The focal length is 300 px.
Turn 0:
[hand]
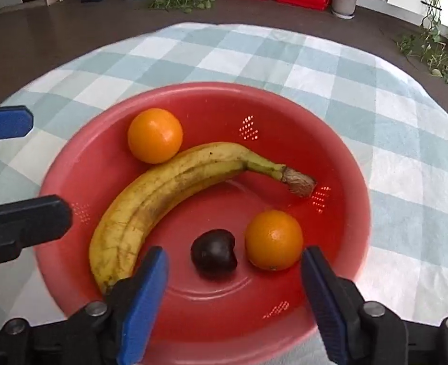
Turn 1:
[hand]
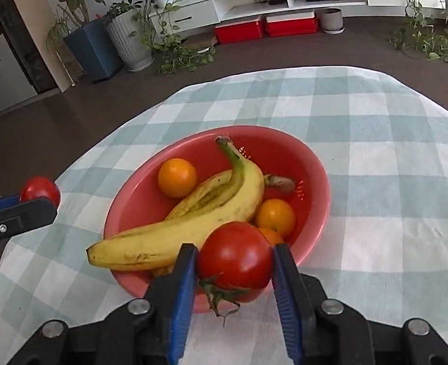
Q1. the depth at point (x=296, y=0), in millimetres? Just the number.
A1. 1636

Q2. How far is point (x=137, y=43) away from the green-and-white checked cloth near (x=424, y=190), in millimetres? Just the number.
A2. 2287

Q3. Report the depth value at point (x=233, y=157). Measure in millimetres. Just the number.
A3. 263

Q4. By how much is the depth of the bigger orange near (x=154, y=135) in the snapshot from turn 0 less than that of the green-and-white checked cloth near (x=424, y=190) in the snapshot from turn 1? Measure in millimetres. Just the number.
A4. 48

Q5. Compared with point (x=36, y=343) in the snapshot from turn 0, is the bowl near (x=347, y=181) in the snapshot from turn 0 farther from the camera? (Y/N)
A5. Y.

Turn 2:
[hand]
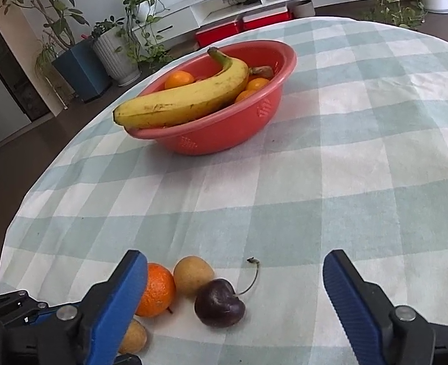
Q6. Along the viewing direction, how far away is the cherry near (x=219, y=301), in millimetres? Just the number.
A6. 157

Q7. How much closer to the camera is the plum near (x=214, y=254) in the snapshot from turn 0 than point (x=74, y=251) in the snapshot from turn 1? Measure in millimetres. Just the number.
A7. 146

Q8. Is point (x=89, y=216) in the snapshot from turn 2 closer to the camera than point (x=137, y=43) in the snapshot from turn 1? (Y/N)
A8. Y.

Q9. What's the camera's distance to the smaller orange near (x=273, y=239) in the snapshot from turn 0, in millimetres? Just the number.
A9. 165

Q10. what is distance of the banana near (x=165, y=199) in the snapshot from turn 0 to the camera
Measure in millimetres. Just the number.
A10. 194

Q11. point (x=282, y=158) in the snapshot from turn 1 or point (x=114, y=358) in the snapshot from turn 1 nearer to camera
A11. point (x=114, y=358) in the snapshot from turn 1

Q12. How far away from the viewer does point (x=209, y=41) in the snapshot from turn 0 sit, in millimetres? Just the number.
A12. 372

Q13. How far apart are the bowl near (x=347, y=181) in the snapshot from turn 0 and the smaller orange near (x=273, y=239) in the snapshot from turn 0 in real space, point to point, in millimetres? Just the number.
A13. 55

